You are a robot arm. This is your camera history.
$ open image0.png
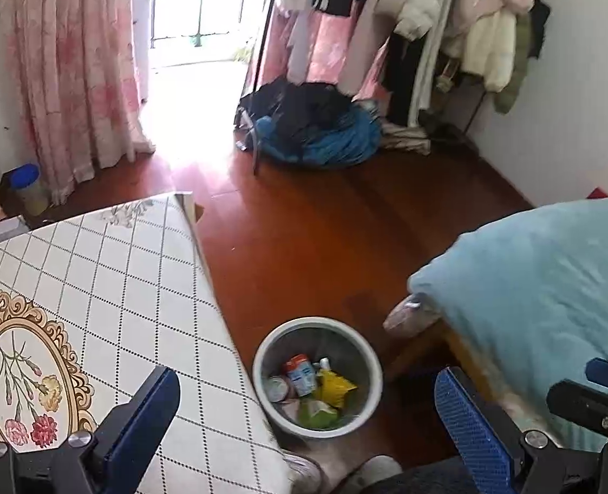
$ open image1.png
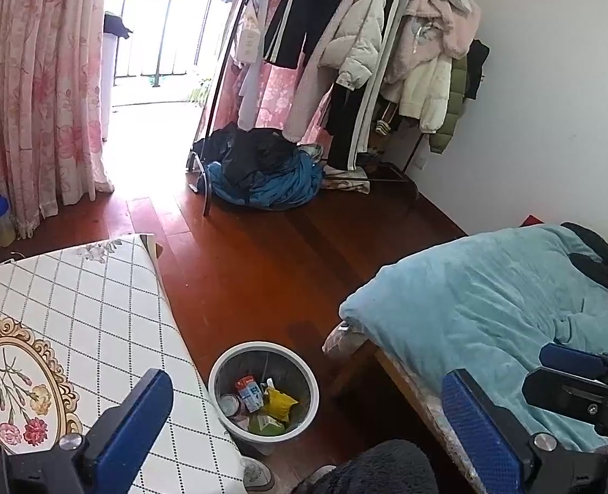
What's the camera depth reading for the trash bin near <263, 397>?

About 0.766m.

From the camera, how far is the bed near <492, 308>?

About 0.639m.

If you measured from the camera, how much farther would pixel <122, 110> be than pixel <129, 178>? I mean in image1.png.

About 0.646m.

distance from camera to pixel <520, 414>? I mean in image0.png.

About 0.400m.

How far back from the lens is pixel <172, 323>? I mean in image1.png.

About 0.542m.

